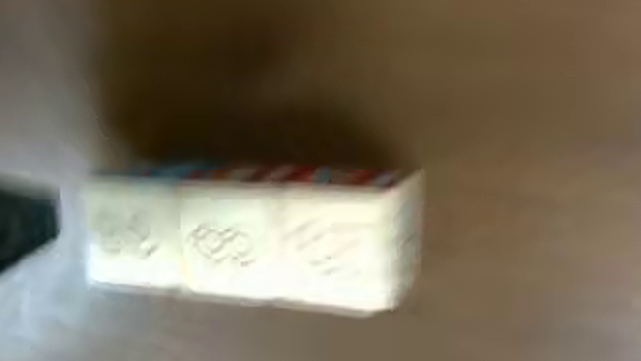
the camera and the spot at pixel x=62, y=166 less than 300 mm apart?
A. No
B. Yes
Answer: B. Yes
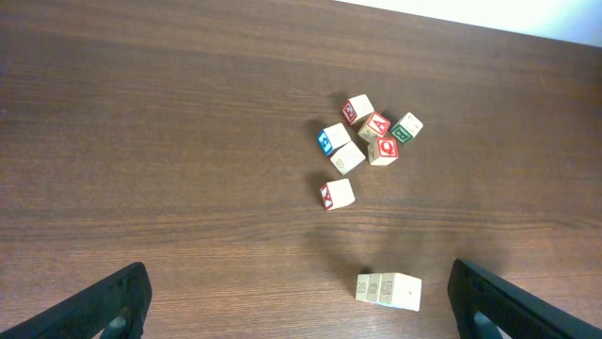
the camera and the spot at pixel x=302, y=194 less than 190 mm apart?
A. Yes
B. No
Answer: B. No
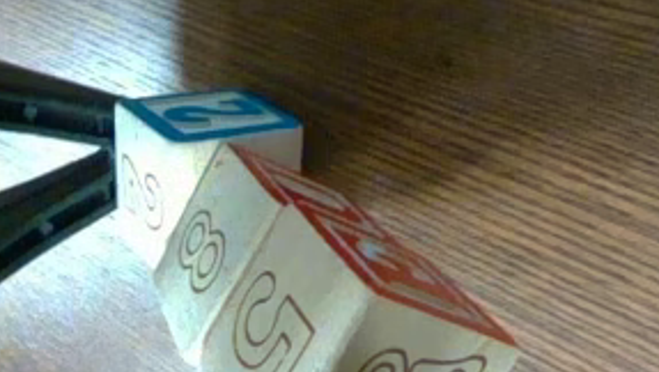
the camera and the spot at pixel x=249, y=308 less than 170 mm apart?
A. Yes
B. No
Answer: A. Yes
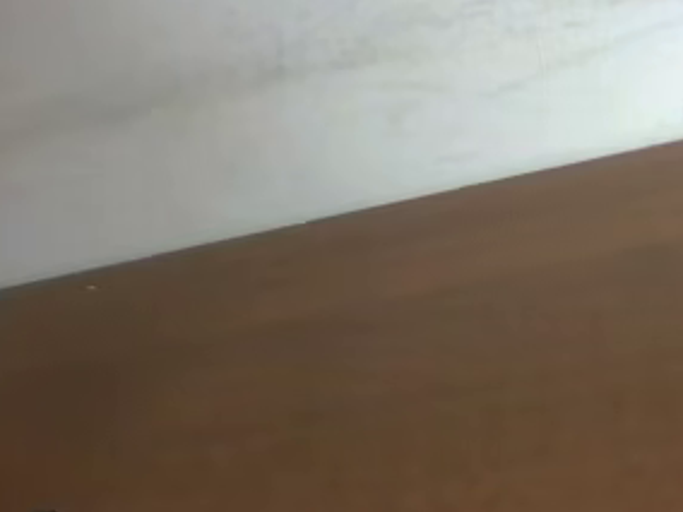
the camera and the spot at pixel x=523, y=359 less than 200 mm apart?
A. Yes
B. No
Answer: B. No
